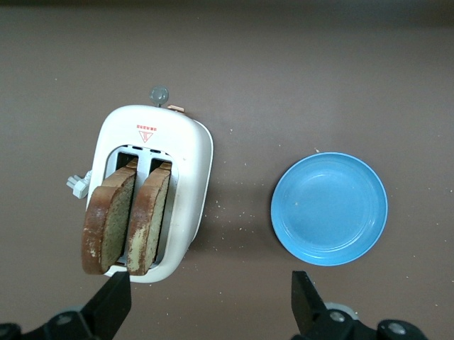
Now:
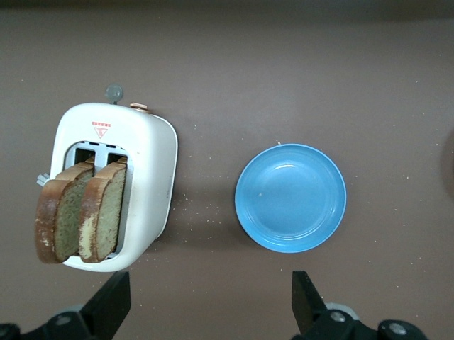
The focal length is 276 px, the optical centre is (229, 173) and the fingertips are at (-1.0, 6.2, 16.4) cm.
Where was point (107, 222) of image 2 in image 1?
[153, 232]
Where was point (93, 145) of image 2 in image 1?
[137, 149]
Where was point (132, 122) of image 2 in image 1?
[178, 127]
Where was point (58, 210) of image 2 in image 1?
[106, 219]
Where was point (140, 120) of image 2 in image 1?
[186, 125]
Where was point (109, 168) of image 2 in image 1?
[156, 175]
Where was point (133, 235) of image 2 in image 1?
[174, 245]
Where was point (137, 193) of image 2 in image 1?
[180, 202]
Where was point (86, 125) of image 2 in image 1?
[130, 128]
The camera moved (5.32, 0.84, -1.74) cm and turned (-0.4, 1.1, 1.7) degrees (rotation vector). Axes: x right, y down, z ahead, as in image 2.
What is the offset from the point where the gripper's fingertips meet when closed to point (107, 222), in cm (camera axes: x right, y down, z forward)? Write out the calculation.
In image 1: (153, 232)
Lens distortion: small
With the camera's turn undone = (153, 232) rotated by (0.4, -1.1, -1.7) degrees = (149, 233)
Disparity in x = 149 - 107 = 42 px
Pixels from centre = 149 - 229 = -80 px
Depth = (focal length · move right - pixels from centre · move ahead) / disparity = (276 · 5.32 - (-80) · (-1.74)) / 42 = (1468.32 - 139.2) / 42 = 1329.12 / 42 = 31.6 cm
Right of the camera = (x - centre x) · depth / focal length = (107 - 229) · 31.6 / 276 = -14.0 cm
Down from the camera = (y - centre y) · depth / focal length = (222 - 173) · 31.6 / 276 = 5.6 cm
From the fingertips = (right, down, depth) - fingertips = (-14.0, 5.6, 31.6) - (-1.0, 6.2, 16.4) = (-13.0, -0.6, 15.2) cm
Between the fingers? no
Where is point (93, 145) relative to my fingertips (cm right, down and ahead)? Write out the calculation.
In image 1: (137, 149)
Lens distortion: small
With the camera's turn undone = (137, 149) rotated by (0.4, -1.1, -1.7) degrees = (130, 150)
Disparity in x = 130 - 93 = 37 px
Pixels from centre = 130 - 229 = -99 px
Depth = (focal length · move right - pixels from centre · move ahead) / disparity = (276 · 5.32 - (-99) · (-1.74)) / 37 = (1468.32 - 172.26) / 37 = 1296.06 / 37 = 35.0 cm
Right of the camera = (x - centre x) · depth / focal length = (93 - 229) · 35.0 / 276 = -17.2 cm
Down from the camera = (y - centre y) · depth / focal length = (145 - 173) · 35.0 / 276 = -3.6 cm
From the fingertips = (right, down, depth) - fingertips = (-17.2, -3.6, 35.0) - (-1.0, 6.2, 16.4) = (-16.2, -9.8, 18.6) cm
Between the fingers? no
